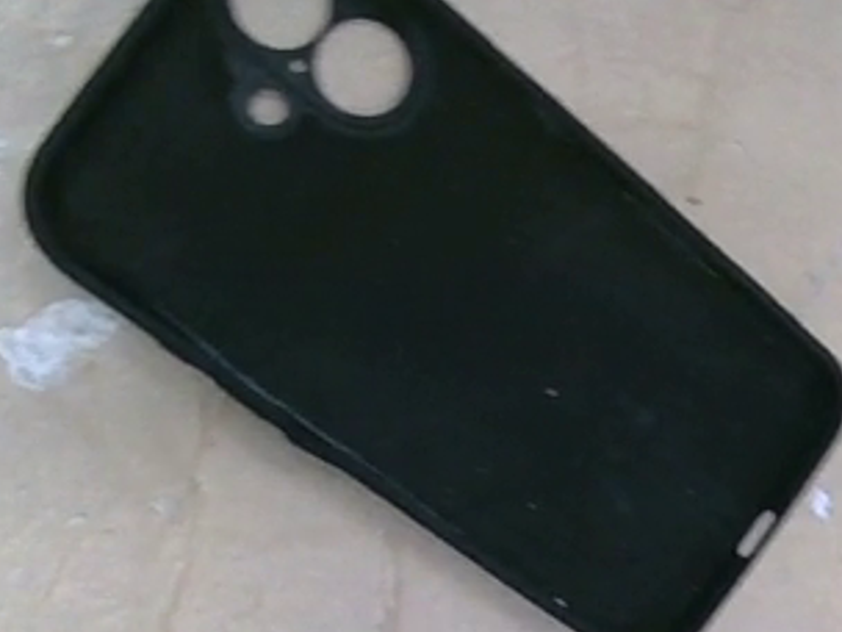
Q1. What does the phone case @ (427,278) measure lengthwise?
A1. roughly 15.3 cm

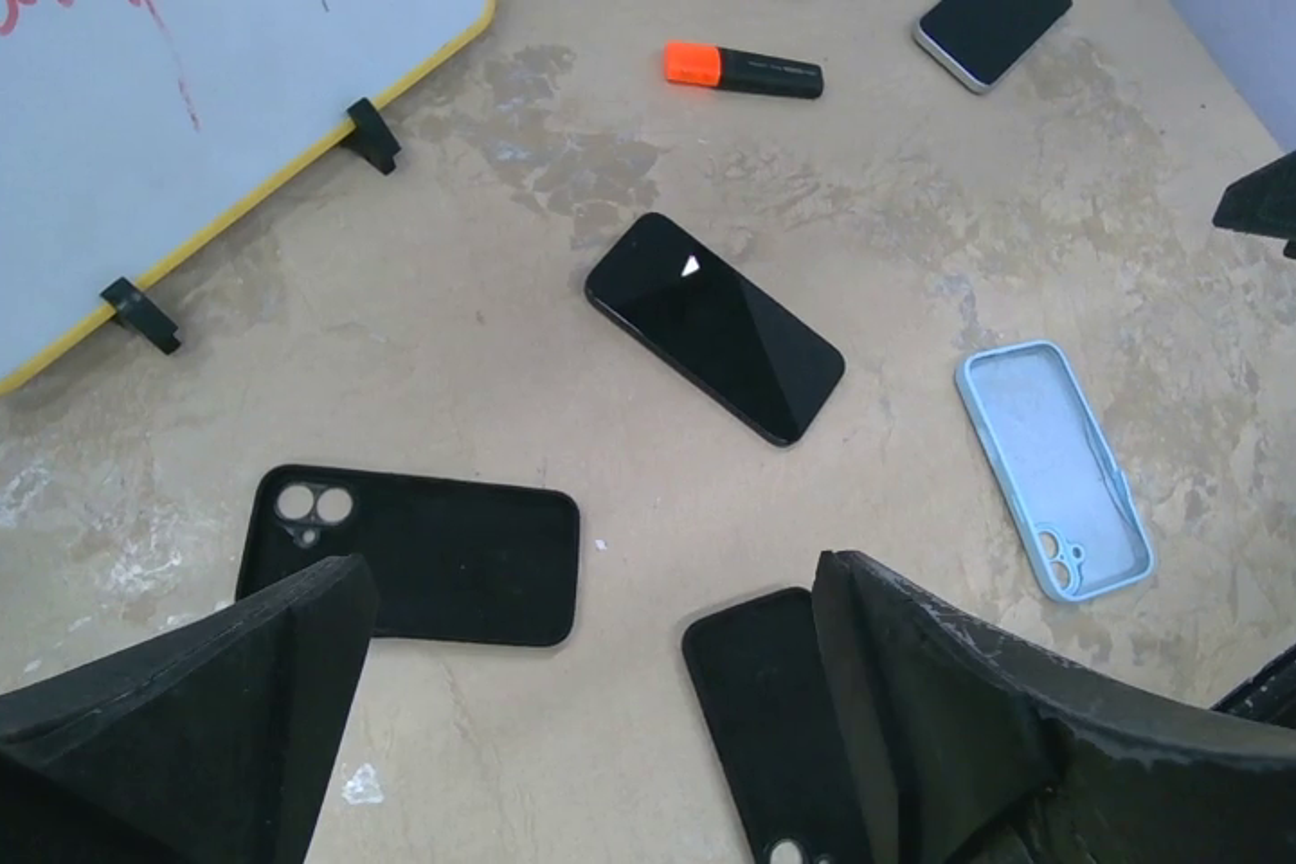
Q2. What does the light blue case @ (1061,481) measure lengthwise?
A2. roughly 15.4 cm

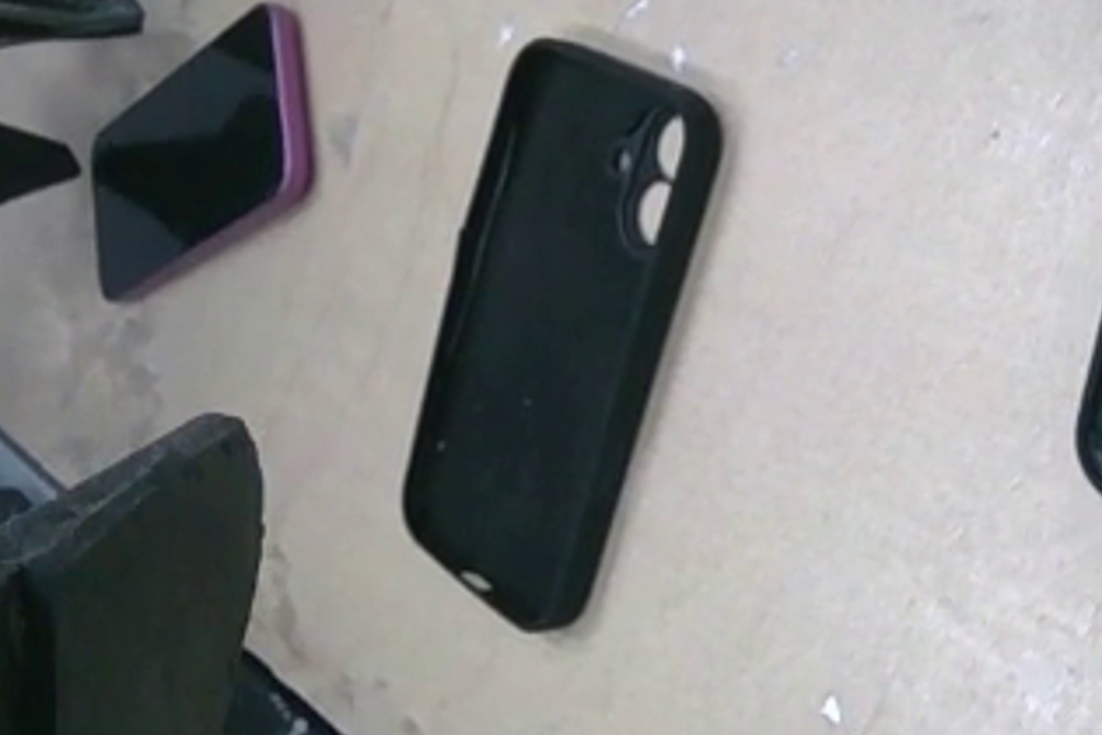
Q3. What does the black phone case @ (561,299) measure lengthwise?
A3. roughly 15.3 cm

